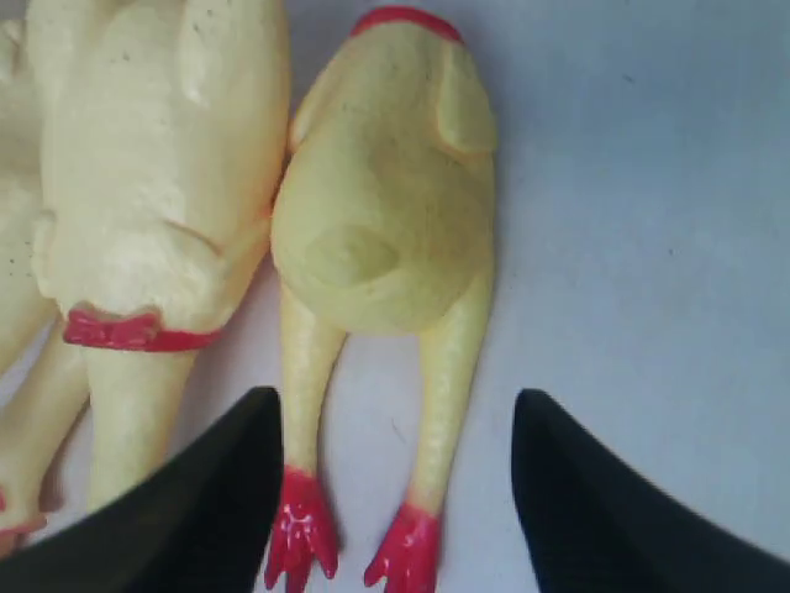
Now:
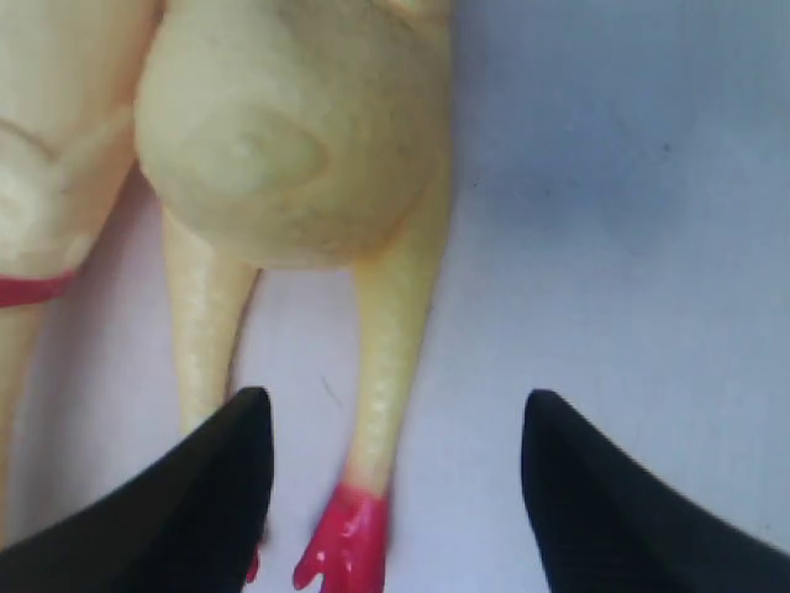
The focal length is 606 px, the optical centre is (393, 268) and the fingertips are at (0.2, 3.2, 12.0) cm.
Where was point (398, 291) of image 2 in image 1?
[450, 354]
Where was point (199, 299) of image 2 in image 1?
[303, 353]
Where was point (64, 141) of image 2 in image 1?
[227, 244]
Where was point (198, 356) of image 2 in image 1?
[300, 396]
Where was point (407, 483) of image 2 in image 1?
[457, 510]
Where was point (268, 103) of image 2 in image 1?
[361, 222]
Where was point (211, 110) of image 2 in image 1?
[325, 225]
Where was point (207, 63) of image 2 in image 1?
[323, 195]
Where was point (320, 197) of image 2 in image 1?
[393, 285]
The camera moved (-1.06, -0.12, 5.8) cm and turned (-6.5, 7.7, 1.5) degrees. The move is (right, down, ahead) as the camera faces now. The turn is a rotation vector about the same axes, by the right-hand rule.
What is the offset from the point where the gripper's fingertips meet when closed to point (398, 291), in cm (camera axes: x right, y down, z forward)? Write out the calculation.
Same point in image 1: (450, 354)
Lens distortion: small
Without the rotation = (450, 354) rotated by (6.5, -7.7, -1.5) degrees = (369, 284)
Disparity in x = 369 − 398 = -29 px
Pixels from centre = 369 − 393 = -24 px
Depth = (focal length × move right − pixels from centre × move ahead) ÷ disparity = (606 × (-1.06) − (-24) × 5.8) ÷ (-29) = (-642.36 − (-139.2)) ÷ (-29) = -503.16 ÷ (-29) = 17.4 cm
Right of the camera = (x − centre x) × depth ÷ focal length = (398 − 393) × 17.4 ÷ 606 = 0.1 cm
Down from the camera = (y − centre y) × depth ÷ focal length = (291 − 268) × 17.4 ÷ 606 = 0.7 cm
Offset = (right, down, depth) − fingertips = (0.1, 0.7, 17.4) − (0.2, 3.2, 12.0) = (-0.1, -2.5, 5.4) cm
Between the fingers? no
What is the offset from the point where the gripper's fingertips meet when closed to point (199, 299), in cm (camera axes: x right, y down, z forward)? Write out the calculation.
Same point in image 1: (303, 353)
Lens distortion: small, but the parallax is too slight for a reliable depth
Estimated depth ≈ 18.5 cm
Right of the camera = (x − centre x) × depth ÷ focal length = (199 − 393) × 18.5 ÷ 606 = -5.9 cm
Down from the camera = (y − centre y) × depth ÷ focal length = (299 − 268) × 18.5 ÷ 606 = 0.9 cm
Offset = (right, down, depth) − fingertips = (-5.9, 0.9, 18.5) − (0.2, 3.2, 12.0) = (-6.1, -2.3, 6.5) cm
Between the fingers? no
